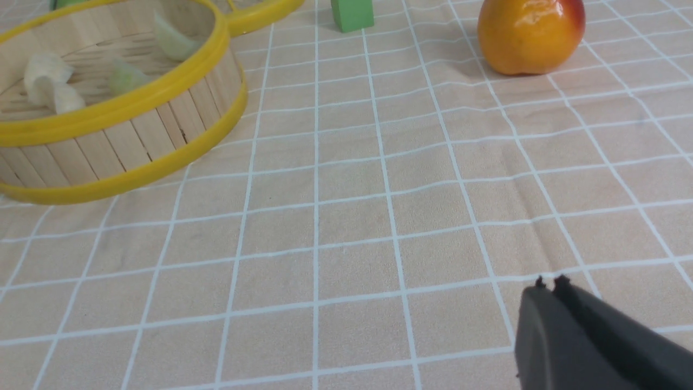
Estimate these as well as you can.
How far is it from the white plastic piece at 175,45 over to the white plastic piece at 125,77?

Approximately 62 millimeters.

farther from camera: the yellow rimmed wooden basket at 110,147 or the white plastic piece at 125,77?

The white plastic piece.

